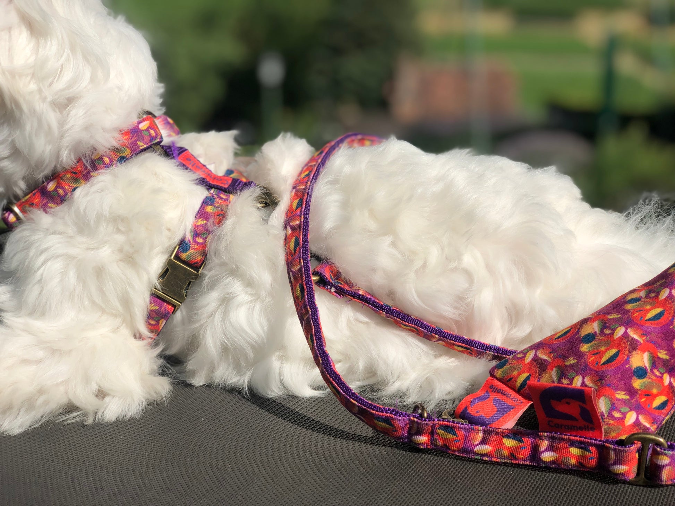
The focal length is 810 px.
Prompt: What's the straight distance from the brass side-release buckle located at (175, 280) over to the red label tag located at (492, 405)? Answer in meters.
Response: 0.187 m

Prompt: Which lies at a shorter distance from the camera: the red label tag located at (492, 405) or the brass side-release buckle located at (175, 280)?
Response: The red label tag

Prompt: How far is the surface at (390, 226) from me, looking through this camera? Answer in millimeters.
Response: 441 mm

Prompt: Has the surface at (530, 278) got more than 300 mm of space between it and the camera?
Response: Yes

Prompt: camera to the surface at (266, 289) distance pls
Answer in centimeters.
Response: 45.3 cm

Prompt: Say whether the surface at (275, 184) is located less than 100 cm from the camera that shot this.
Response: Yes

